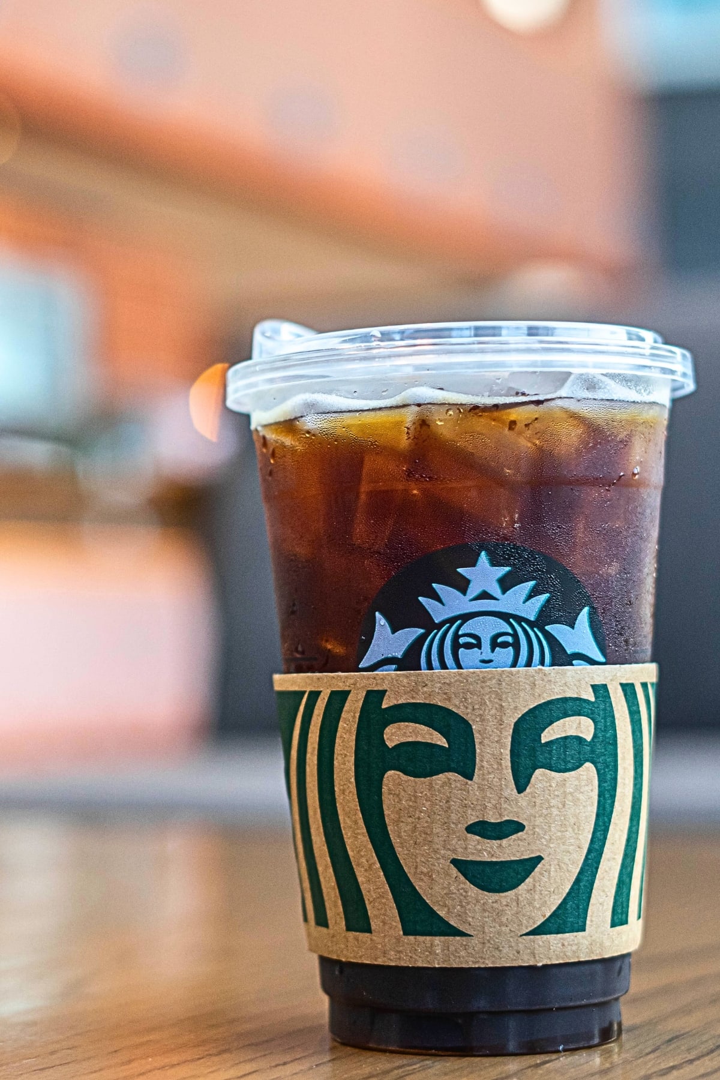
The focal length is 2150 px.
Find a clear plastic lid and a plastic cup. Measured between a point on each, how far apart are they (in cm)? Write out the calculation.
Clear plastic lid: at (450, 365), depth ≈ 46.6 cm
Plastic cup: at (399, 596), depth ≈ 45.1 cm
Gap in the image plane ≈ 5.1 cm
Depth gap = 46.6 − 45.1 = 1.5 cm
Total distance = √(gap in the image plane² + depth gap²) = √(5.1² + 1.5²) = 5.3 cm
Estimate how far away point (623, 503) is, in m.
0.468
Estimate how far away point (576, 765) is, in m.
0.456
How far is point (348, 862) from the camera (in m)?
0.460
